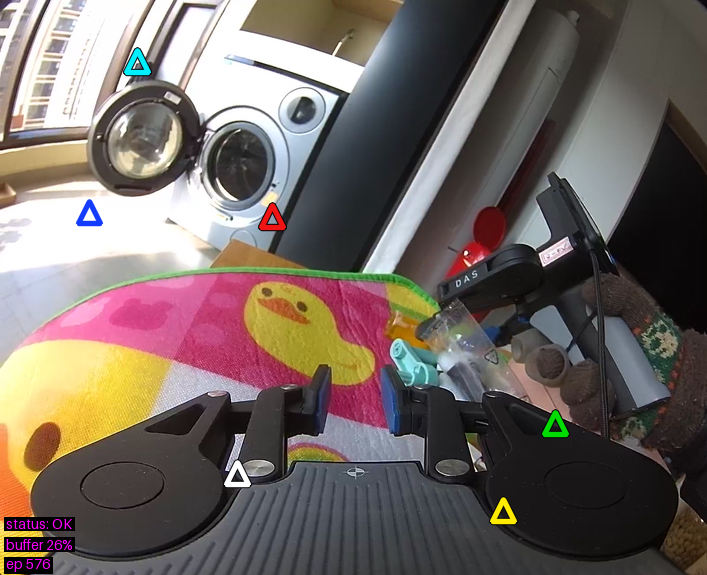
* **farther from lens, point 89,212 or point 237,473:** Point 89,212
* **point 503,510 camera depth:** 4.4 cm
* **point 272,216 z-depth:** 127.3 cm
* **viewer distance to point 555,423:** 7.0 cm
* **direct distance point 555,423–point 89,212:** 169.8 cm
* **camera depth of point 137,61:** 116.8 cm
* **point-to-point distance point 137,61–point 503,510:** 209.2 cm
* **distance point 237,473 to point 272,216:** 129.5 cm
